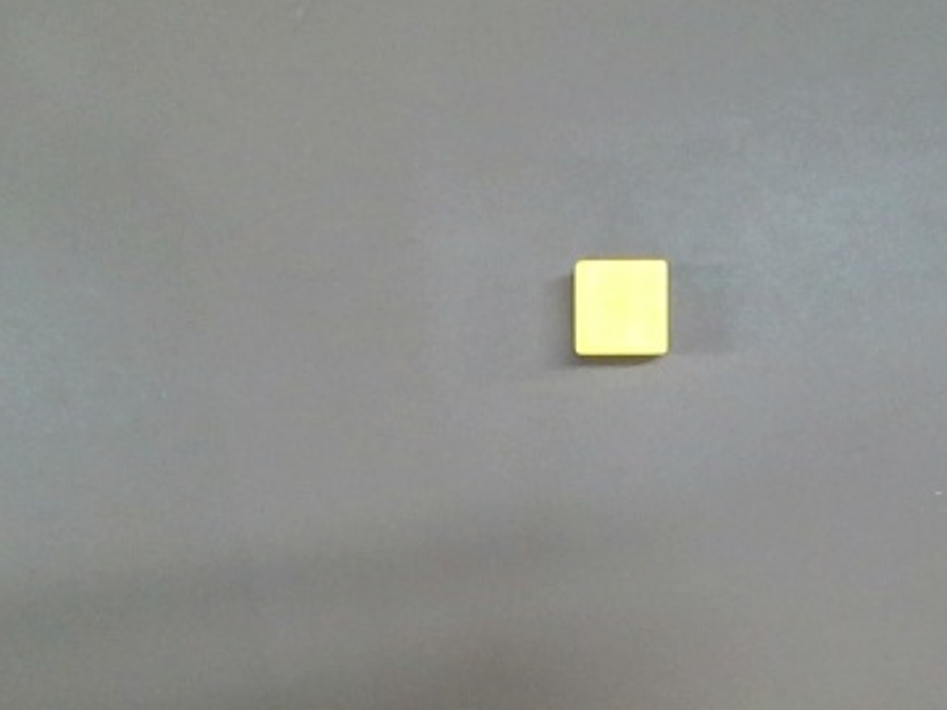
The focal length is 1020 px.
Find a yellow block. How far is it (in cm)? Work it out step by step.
Pixel: (622, 308)
Endpoints: (620, 261), (620, 356)
Apparent size = 356 - 261 = 95 px
Actual size ≈ 5.1 cm
Depth = focal length × actual size / apparent size = 1020 × 5.1 / 95 = 54.8 cm
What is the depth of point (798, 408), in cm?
59.1
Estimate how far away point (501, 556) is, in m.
0.607
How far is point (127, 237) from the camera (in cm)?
58.5
